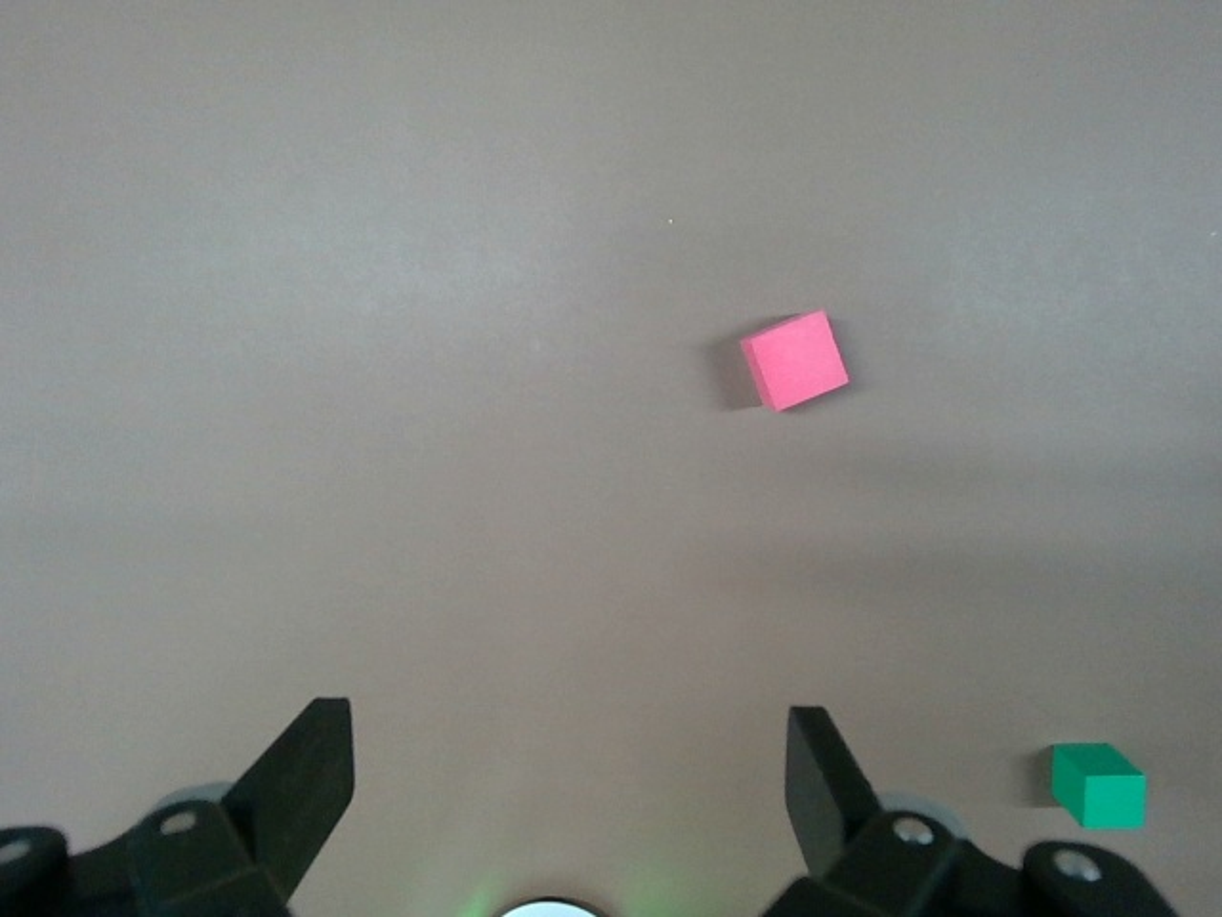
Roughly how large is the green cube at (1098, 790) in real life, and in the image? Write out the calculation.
Actual size ≈ 7.0 cm
Endpoints: (1098, 744), (1098, 828)
Size in the image = 828 - 744 = 84 px
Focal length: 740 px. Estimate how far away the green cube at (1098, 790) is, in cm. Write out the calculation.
Distance = focal length * actual size / size in the image = 740 * 7.0 / 84 = 61.7 cm
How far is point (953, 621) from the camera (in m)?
0.649
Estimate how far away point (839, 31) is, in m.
0.574
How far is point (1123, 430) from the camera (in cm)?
61.5
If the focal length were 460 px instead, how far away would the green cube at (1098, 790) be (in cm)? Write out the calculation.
Distance = focal length * actual size / size in the image = 460 * 7.0 / 84 = 38.3 cm
